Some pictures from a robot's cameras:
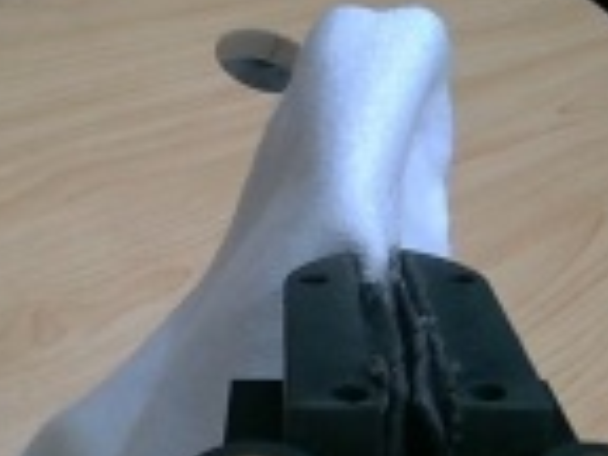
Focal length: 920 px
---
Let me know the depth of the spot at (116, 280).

About 32.6 centimetres.

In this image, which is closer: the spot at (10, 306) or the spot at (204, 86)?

The spot at (10, 306).

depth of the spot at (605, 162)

About 46.4 centimetres.

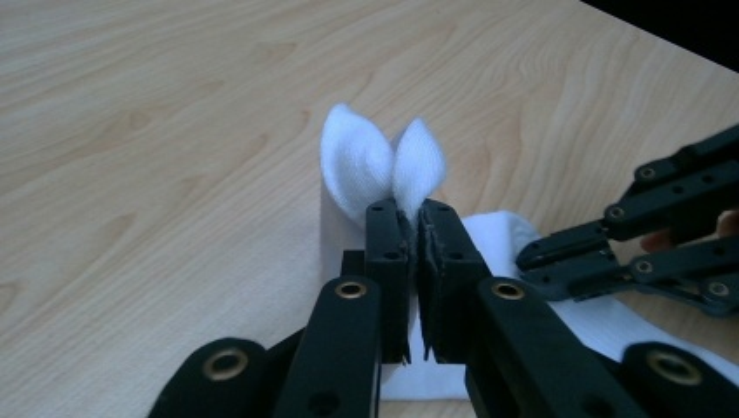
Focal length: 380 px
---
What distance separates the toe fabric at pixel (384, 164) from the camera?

About 11.9 centimetres.

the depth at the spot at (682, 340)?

About 18.2 centimetres.

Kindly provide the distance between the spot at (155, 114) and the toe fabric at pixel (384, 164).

About 17.6 centimetres.

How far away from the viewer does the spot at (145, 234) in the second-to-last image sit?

About 34.6 centimetres.

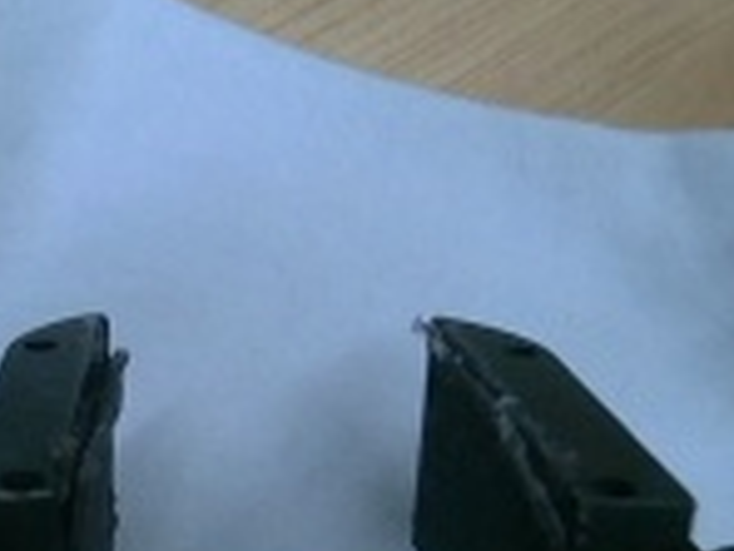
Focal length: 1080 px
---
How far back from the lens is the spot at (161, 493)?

About 9.9 centimetres.

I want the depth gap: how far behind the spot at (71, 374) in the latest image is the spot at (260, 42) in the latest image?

About 6.0 centimetres.

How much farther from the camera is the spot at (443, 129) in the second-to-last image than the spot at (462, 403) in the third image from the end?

17.4 centimetres.

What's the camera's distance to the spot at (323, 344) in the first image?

About 9.0 centimetres.

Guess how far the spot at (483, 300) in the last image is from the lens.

About 12.9 centimetres.

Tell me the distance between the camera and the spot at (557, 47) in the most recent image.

About 17.1 centimetres.

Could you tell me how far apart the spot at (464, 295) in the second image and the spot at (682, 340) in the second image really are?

About 17.5 centimetres.

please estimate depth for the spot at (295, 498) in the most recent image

About 10.2 centimetres.

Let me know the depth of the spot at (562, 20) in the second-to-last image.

About 36.9 centimetres.

